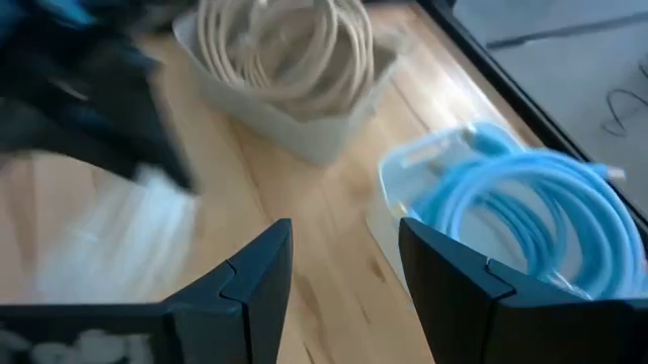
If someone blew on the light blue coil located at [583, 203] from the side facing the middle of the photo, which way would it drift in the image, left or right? right
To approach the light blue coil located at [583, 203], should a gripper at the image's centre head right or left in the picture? right
